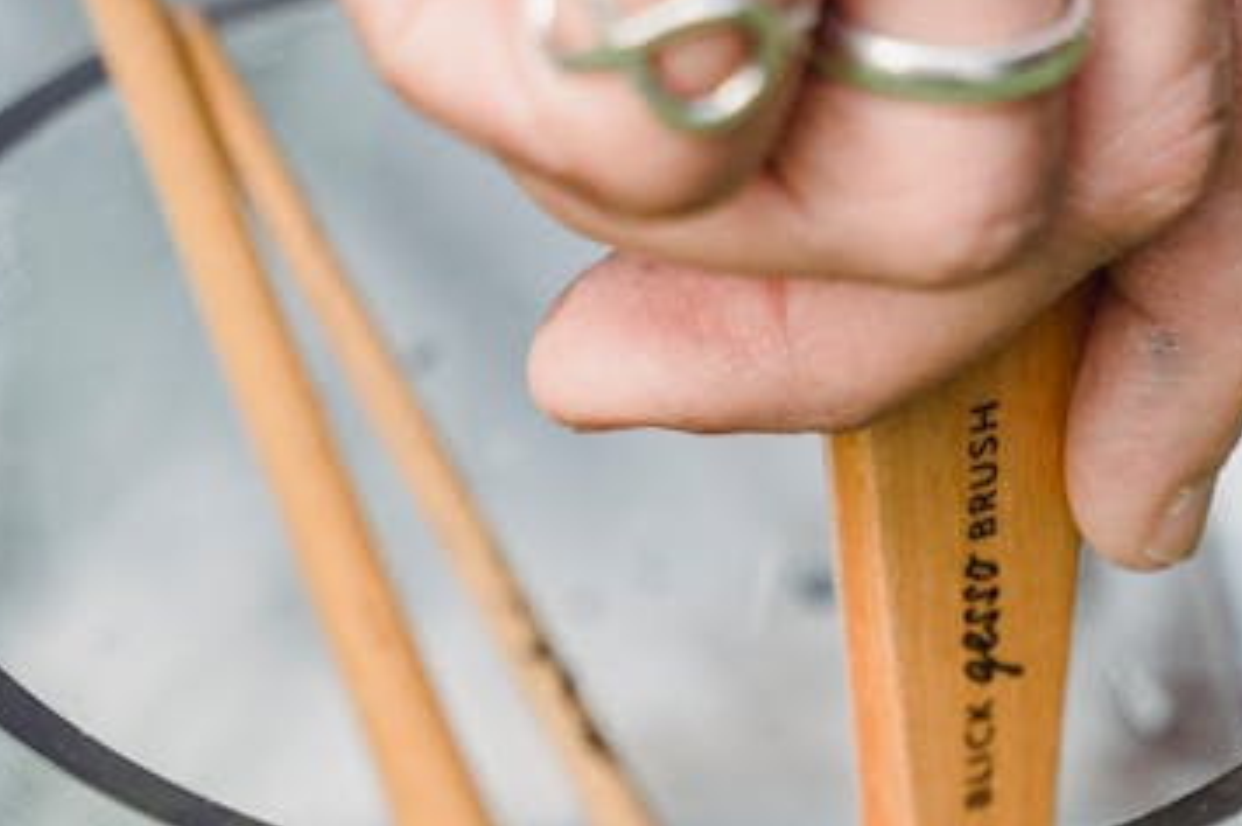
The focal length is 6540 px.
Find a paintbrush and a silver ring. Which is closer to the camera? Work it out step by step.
Paintbrush: at (369, 642), depth ≈ 59.6 cm
Silver ring: at (960, 57), depth ≈ 48.6 cm
Depths: 48.6 < 59.6
Closer to the camera: silver ring
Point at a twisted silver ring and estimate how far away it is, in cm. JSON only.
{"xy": [655, 29], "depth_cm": 47.5}
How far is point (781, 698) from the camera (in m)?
0.681
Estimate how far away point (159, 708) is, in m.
0.681
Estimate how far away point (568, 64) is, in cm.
47.9
